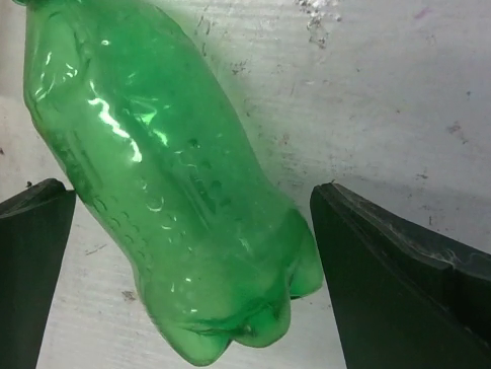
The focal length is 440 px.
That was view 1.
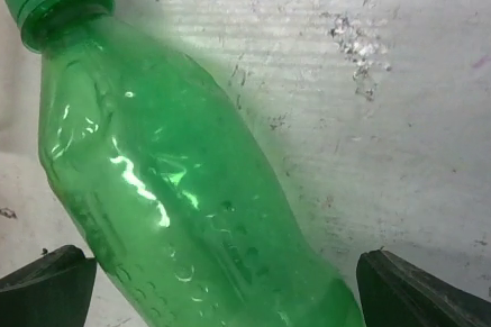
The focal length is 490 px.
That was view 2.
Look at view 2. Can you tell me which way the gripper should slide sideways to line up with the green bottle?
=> left
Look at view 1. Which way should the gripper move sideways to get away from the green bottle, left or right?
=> right
